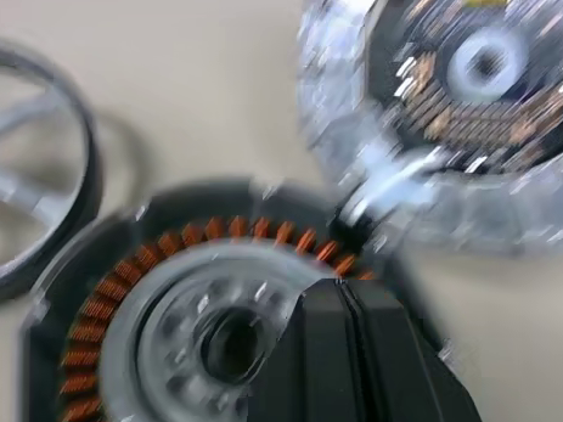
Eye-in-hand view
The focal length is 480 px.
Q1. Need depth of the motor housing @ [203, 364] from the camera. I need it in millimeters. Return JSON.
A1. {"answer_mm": 103}

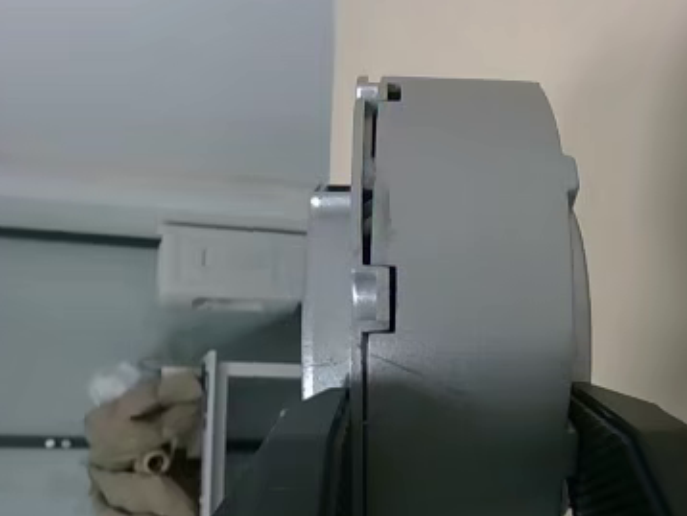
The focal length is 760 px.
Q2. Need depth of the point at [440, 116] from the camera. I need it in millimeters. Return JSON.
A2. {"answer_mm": 104}

